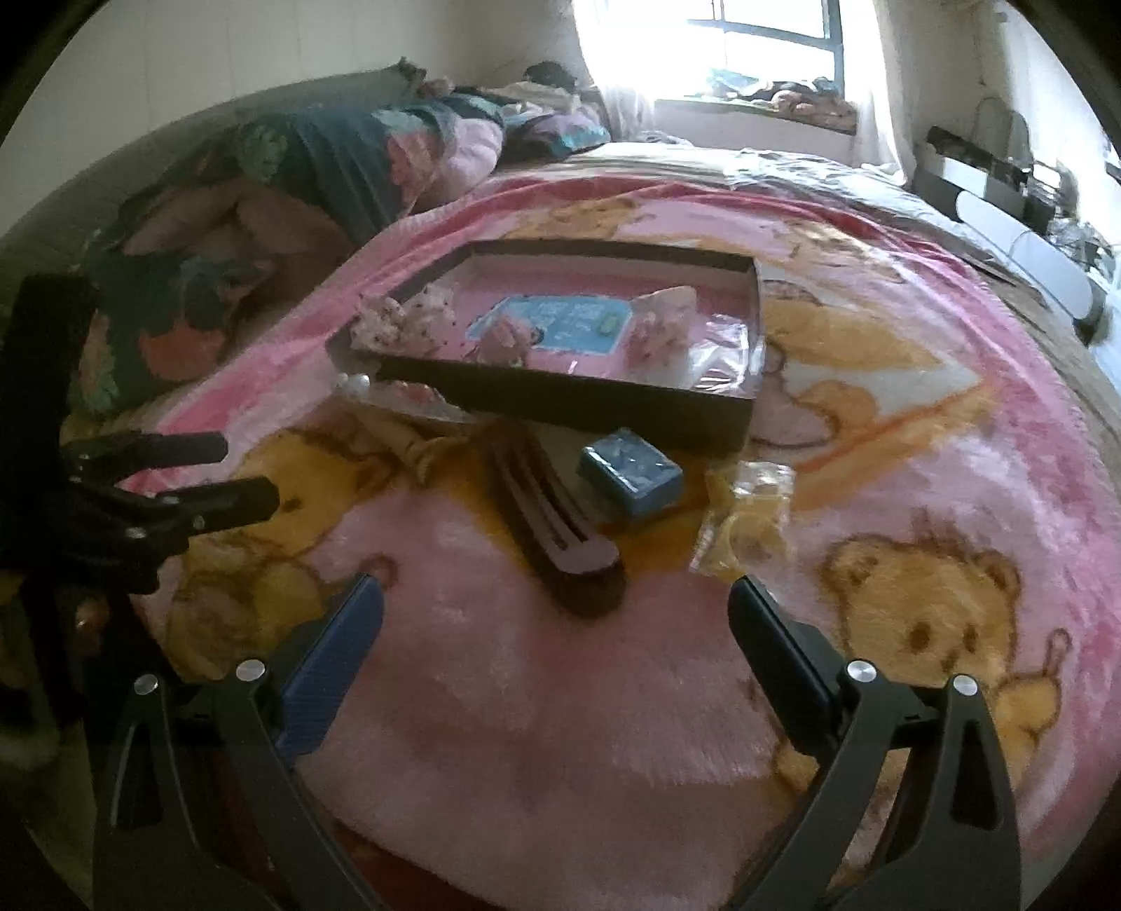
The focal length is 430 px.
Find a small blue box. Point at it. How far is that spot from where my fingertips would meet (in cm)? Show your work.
Where the fingertips would meet: pixel (559, 579), depth ≈ 12.9 cm
Small blue box: pixel (628, 472), depth ≈ 18.5 cm
Forward = object depth - fingertip depth = 18.5 - 12.9 = 5.6 cm
Right of the fingertips ≈ 3.0 cm
Down from the fingertips ≈ -3.1 cm
Total distance = sqrt(forward^2 + right^2 + down^2) = sqrt(5.6^2 + 3.0^2 + (-3.1)^2) = 7.1 cm
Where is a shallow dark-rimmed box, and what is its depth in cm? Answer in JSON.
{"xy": [675, 419], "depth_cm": 21.3}
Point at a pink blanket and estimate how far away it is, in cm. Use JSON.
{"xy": [543, 757], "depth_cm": 12.9}
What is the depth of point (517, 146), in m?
1.08
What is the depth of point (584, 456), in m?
0.20
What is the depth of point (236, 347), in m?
0.46
